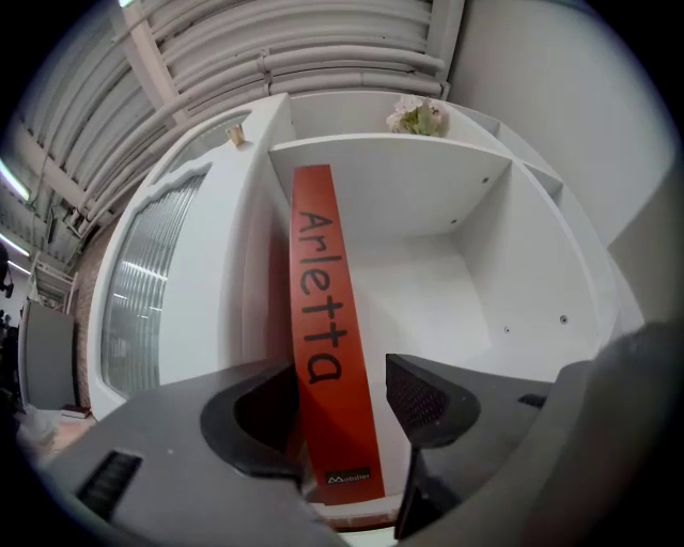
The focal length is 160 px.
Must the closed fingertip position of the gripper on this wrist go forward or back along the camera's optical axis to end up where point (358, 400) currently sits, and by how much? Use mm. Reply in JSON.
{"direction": "back", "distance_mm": 45}

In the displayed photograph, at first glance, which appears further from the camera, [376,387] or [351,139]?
[376,387]

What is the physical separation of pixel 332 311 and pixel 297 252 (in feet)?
0.136

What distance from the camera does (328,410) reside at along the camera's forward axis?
0.202 ft

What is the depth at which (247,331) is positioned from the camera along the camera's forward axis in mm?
90

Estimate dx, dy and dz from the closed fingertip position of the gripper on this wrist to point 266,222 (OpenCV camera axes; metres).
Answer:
(-0.082, -0.102, 0.034)

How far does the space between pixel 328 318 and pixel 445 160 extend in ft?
0.926

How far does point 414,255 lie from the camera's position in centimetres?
36.5

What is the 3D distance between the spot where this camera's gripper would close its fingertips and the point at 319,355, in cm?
4.4

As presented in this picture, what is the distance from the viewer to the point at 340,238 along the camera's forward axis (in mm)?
99

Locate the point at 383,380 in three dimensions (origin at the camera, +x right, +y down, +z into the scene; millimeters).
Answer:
(77, 209, 274)

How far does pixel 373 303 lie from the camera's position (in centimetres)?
33.0

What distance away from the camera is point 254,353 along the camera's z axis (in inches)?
3.62

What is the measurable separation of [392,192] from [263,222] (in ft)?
0.703

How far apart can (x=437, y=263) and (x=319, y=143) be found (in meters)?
0.348

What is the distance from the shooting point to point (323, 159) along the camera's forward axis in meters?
0.183

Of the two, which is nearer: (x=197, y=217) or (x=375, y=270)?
(x=197, y=217)

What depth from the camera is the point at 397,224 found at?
0.330 m

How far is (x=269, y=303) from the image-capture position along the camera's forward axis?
5.03 inches

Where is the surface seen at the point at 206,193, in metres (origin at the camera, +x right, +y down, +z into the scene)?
(-0.122, -0.071, 0.110)

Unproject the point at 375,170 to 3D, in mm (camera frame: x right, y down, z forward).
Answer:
(46, -149, 208)

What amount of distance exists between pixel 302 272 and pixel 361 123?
497 millimetres

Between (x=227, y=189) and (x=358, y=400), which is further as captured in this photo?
(x=227, y=189)

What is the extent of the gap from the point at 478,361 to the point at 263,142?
543 millimetres

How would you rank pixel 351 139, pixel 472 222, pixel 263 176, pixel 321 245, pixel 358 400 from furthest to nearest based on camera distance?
pixel 472 222 > pixel 351 139 > pixel 263 176 > pixel 321 245 > pixel 358 400

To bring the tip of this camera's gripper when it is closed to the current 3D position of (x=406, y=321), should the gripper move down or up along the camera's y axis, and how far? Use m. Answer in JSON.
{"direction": "down", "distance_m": 0.046}

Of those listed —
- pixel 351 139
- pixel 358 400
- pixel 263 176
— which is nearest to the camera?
pixel 358 400
